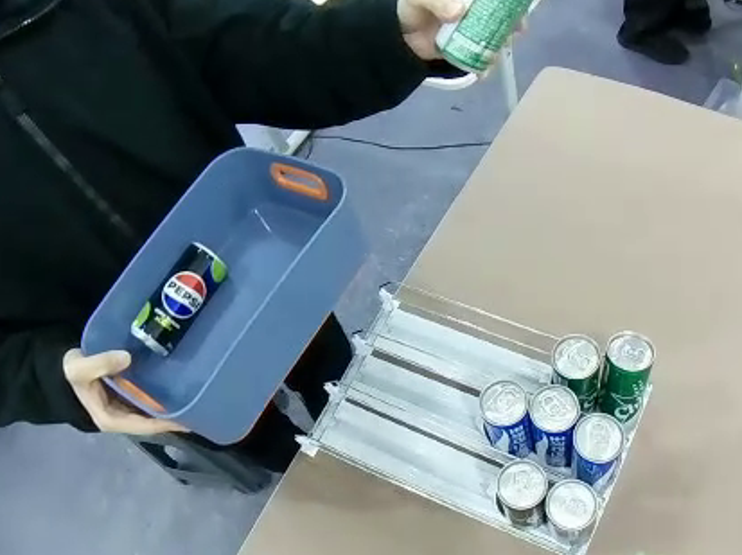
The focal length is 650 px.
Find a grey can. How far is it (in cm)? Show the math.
Pixel: (520, 493)
Edges: (496, 490), (544, 496)
Size in the image = √((544 − 496)² + (496 − 490)²) = 48 px
Physical size ≈ 4.9 cm
Distance = focal length × physical size ÷ size in the image = 650 × 4.9 ÷ 48 = 66.4 cm
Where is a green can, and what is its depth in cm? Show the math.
Pixel: (627, 363)
Edges: (602, 371), (649, 381)
Size in the image = √((649 − 602)² + (381 − 371)²) = 48 px
Physical size ≈ 5.1 cm
Distance = focal length × physical size ÷ size in the image = 650 × 5.1 ÷ 48 = 69.1 cm
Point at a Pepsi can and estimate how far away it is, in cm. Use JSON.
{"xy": [166, 318], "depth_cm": 64.8}
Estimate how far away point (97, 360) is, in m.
0.567
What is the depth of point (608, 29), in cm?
231.3
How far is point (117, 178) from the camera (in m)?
0.624
